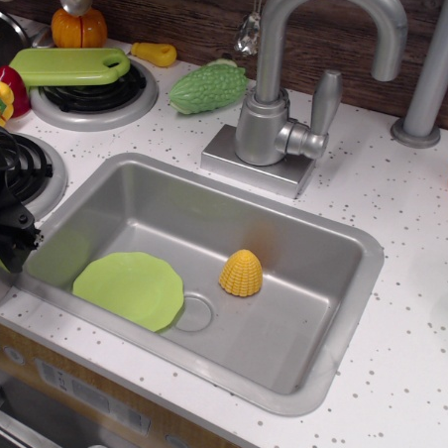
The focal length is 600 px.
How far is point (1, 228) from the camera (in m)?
0.384
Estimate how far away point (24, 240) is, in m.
0.386
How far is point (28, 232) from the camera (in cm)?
37.9
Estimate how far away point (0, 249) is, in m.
0.392
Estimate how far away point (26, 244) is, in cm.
39.1
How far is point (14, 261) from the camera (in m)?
0.403
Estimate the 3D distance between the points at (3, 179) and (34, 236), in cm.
4.2
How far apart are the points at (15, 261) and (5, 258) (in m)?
0.007
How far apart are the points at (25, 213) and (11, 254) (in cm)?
3.5
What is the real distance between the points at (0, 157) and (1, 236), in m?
0.050
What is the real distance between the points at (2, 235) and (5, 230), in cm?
0.4
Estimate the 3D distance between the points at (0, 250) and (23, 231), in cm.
2.4
